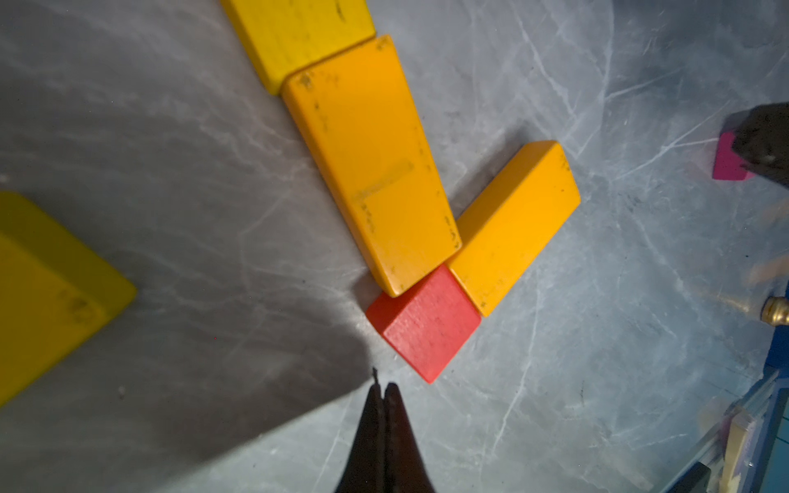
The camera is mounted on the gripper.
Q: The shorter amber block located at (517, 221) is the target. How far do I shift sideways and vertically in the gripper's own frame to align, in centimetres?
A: Right: 4.8 centimetres, up: 4.8 centimetres
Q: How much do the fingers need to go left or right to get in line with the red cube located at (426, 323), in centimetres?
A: Right: 1.4 centimetres
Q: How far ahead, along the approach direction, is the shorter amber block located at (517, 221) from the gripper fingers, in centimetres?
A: ~3.2 centimetres
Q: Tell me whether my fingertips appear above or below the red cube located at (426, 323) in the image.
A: Below
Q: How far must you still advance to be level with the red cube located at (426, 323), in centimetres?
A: ~1.0 centimetres
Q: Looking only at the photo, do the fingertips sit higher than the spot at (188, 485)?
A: Yes
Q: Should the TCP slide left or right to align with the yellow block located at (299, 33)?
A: Left
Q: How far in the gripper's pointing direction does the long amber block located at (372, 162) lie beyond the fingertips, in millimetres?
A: ~14 millimetres
